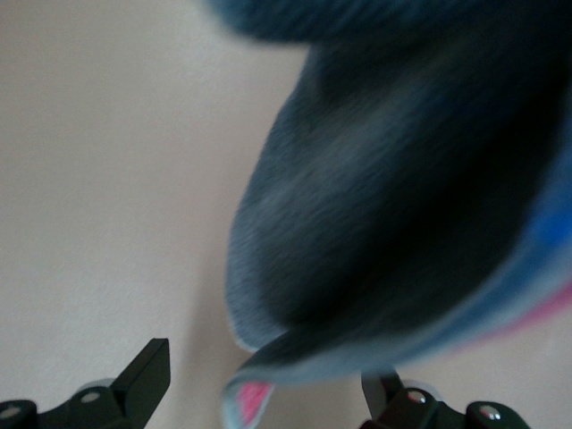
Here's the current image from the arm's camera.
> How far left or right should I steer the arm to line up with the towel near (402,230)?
Right 0.04 m.
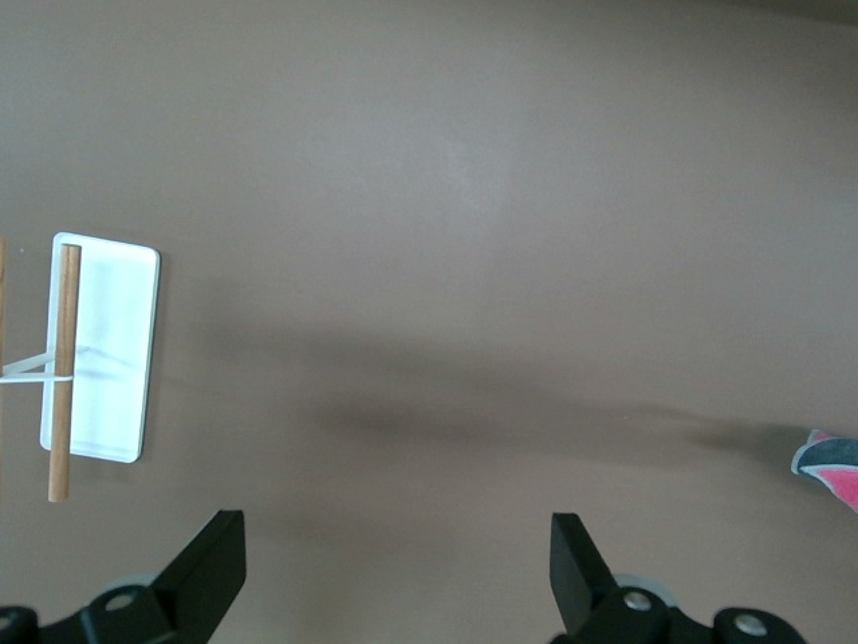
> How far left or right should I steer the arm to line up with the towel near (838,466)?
Right 0.34 m.
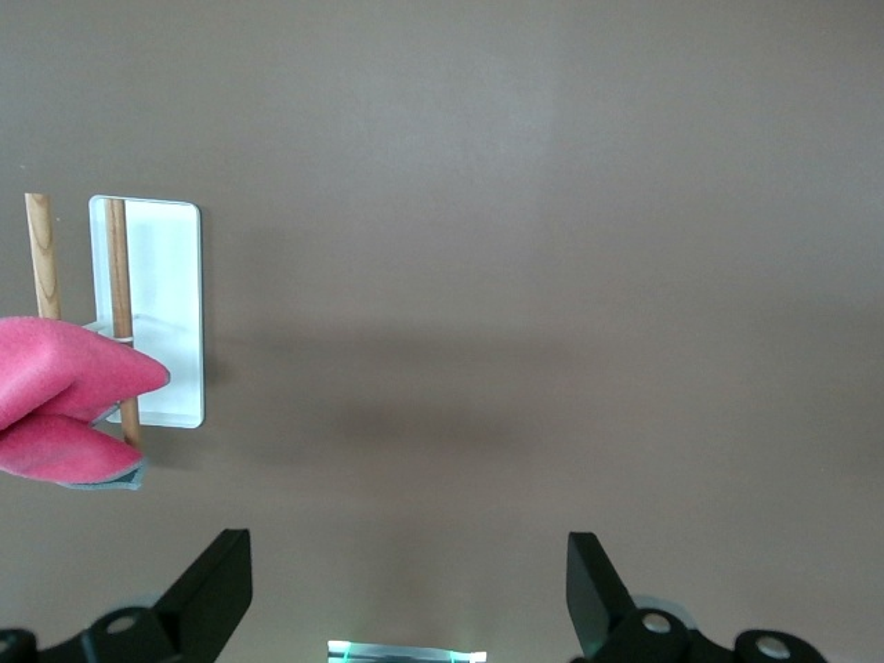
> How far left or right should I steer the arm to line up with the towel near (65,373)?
Left 0.28 m.
